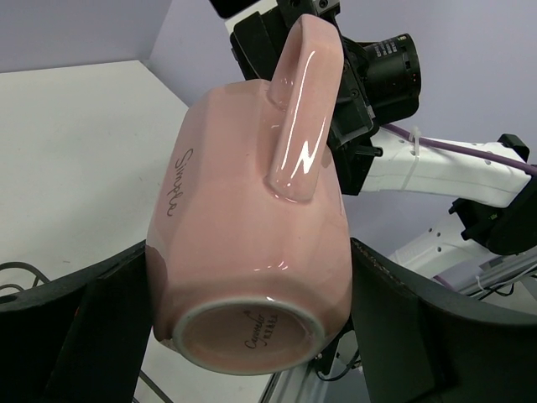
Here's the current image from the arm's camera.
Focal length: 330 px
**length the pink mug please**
4.5 inches

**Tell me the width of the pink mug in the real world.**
2.6 inches

